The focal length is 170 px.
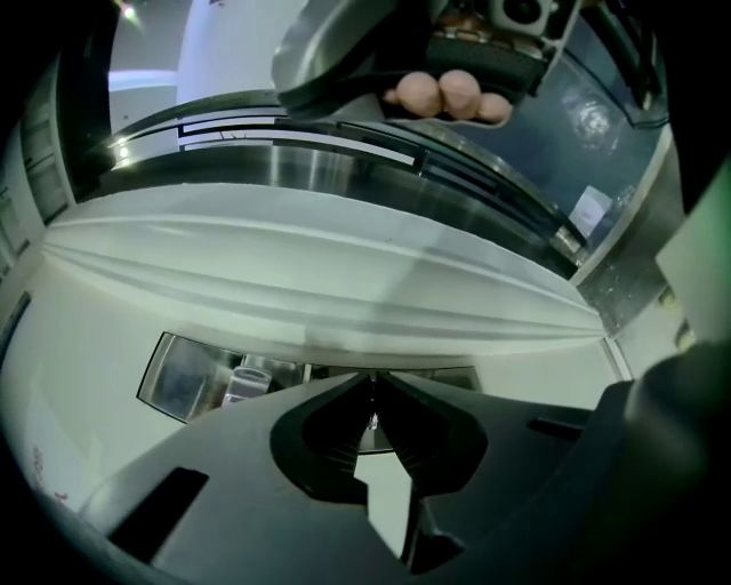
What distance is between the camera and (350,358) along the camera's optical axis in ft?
0.453

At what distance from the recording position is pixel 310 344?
0.452ft

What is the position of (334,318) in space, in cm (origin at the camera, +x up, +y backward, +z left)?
(-2.2, -13.2, 2.6)

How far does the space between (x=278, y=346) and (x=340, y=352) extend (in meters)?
0.053

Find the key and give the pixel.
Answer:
(374, 422)

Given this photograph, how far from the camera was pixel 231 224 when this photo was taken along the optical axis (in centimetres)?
14.9

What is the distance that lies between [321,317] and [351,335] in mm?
28

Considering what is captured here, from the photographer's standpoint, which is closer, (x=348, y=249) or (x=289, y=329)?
(x=289, y=329)

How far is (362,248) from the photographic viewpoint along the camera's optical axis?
0.171m

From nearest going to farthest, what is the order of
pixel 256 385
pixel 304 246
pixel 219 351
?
pixel 256 385 → pixel 219 351 → pixel 304 246

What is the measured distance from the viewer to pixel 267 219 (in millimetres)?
161

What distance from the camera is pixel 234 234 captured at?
0.476ft

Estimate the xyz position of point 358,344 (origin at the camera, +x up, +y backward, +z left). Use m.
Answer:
(-0.046, -0.141, 0.008)

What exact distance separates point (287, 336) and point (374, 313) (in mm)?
74

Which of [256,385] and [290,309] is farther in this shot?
[290,309]

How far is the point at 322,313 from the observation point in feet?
0.434

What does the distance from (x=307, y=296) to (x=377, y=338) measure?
0.067m

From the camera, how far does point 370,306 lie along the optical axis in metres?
0.145
